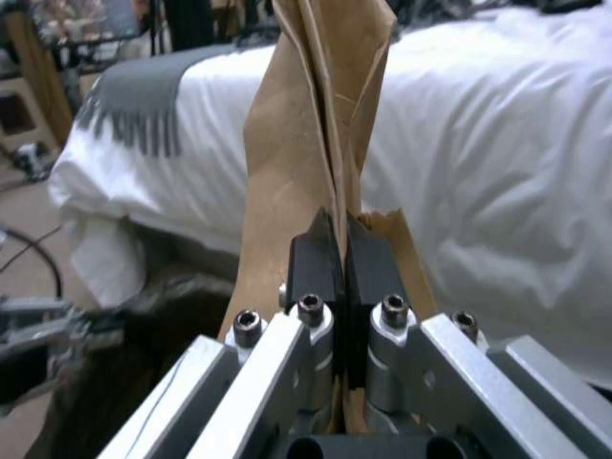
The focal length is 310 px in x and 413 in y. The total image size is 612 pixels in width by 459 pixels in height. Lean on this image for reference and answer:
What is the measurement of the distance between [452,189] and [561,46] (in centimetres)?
15.5

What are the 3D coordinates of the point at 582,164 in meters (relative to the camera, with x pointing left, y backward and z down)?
(-0.250, -0.287, -0.045)

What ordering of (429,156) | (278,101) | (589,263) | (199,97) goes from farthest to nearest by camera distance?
(199,97) → (429,156) → (589,263) → (278,101)

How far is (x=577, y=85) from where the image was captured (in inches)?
11.53

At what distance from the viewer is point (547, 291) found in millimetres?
318

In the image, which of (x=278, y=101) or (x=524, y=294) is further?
(x=524, y=294)

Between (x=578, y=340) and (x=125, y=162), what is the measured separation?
2.925 ft

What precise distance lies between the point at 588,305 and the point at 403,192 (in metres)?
0.20

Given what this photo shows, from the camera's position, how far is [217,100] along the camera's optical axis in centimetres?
60.8

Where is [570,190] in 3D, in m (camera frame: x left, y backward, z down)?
(-0.245, -0.293, -0.028)

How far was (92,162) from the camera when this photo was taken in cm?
78.5

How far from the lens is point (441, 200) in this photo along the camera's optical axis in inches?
14.83

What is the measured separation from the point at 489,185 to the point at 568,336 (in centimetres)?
13.6

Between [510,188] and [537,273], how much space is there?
7.1 centimetres

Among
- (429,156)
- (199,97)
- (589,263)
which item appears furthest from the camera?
(199,97)

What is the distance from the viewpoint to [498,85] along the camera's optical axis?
32.9 centimetres

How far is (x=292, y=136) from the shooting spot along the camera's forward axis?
0.18 m

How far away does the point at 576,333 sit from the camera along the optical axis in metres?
0.31

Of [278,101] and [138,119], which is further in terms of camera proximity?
[138,119]

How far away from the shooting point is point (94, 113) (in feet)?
2.65

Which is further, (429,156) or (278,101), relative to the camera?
(429,156)

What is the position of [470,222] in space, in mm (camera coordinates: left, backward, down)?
(-185, -359, -7)

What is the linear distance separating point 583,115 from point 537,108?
0.115 feet
